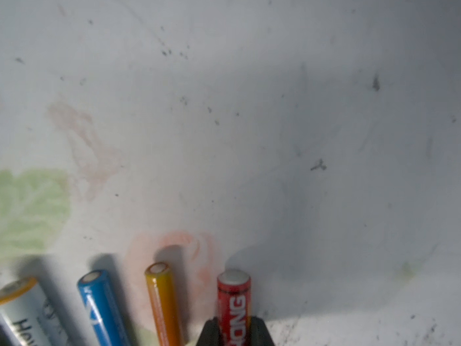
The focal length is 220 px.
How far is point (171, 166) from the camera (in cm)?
8.1
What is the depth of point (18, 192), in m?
0.080
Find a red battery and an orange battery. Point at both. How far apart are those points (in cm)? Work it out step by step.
Red battery: pixel (231, 336), depth ≈ 8.5 cm
Orange battery: pixel (158, 275), depth ≈ 8.3 cm
Gap across the image ≈ 3.5 cm
Depth gap = 8.5 - 8.3 = 0.2 cm
Distance = sqrt(gap across the image^2 + depth gap^2) = sqrt(3.5^2 + 0.2^2) = 3.5 cm
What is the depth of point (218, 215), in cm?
8.7
